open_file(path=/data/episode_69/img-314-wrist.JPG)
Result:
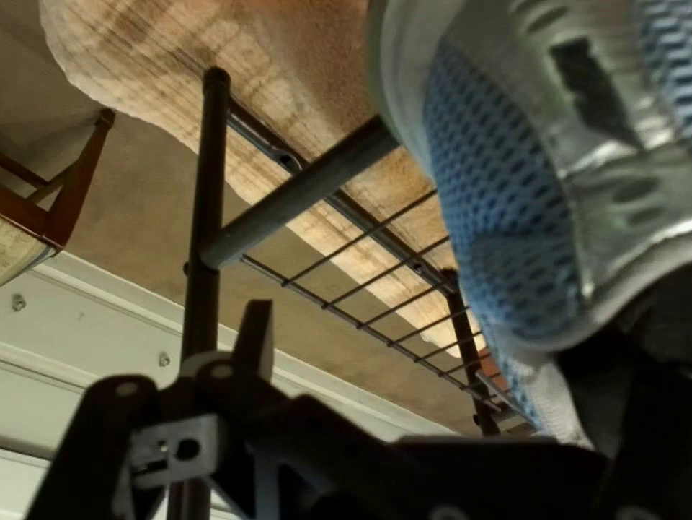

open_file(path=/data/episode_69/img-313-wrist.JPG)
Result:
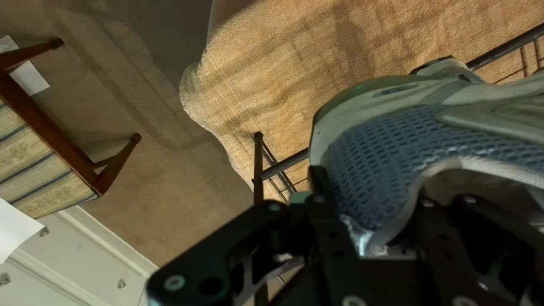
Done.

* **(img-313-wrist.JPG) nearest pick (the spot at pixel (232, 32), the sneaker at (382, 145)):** the sneaker at (382, 145)
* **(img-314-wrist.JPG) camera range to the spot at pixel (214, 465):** 11 cm
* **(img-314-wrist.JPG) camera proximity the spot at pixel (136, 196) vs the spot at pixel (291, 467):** the spot at pixel (291, 467)
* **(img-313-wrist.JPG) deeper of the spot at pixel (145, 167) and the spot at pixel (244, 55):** the spot at pixel (145, 167)
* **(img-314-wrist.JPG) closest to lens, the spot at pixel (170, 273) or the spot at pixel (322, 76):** the spot at pixel (322, 76)
